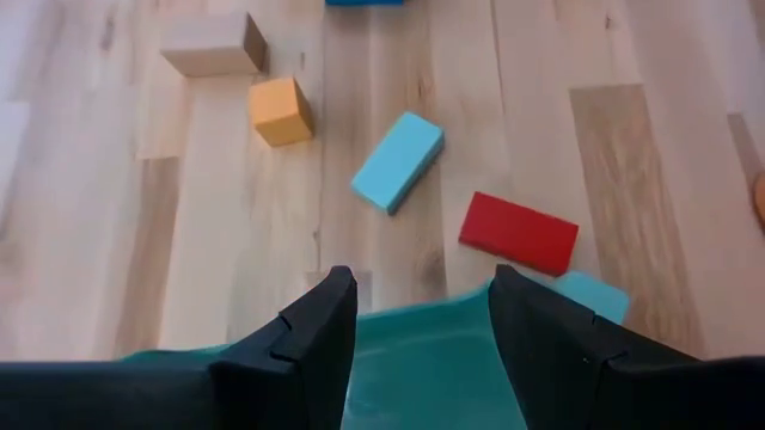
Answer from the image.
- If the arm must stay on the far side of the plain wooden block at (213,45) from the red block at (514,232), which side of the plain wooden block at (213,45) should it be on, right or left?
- left
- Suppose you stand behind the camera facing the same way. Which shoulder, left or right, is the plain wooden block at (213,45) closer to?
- left
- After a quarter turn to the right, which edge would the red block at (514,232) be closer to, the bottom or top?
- bottom
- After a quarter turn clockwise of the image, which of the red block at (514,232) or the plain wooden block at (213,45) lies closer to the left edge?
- the red block
